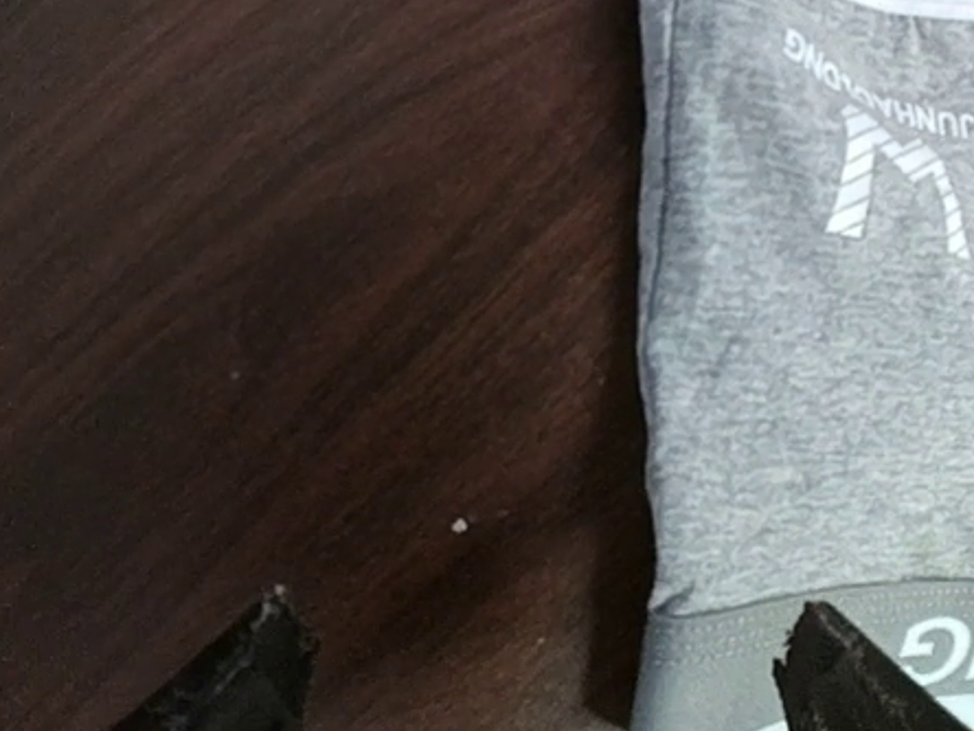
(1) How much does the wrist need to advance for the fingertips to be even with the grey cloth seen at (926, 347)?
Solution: Roughly 2.1 inches.
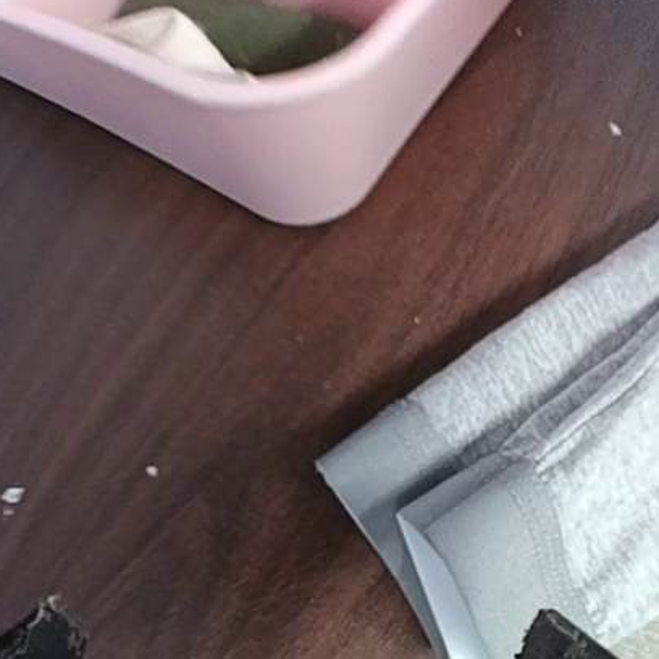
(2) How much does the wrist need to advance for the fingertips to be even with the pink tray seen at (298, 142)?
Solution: Roughly 2.2 inches.
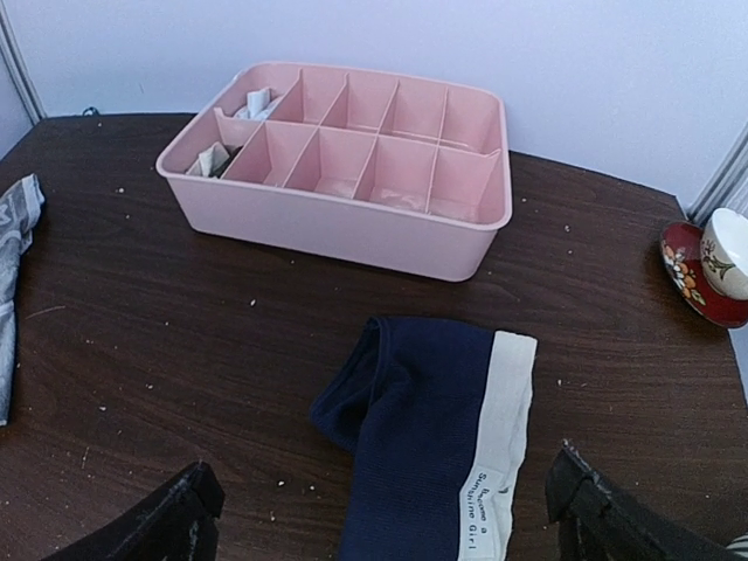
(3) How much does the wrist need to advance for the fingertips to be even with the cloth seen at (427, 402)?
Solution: Roughly 5.3 inches.
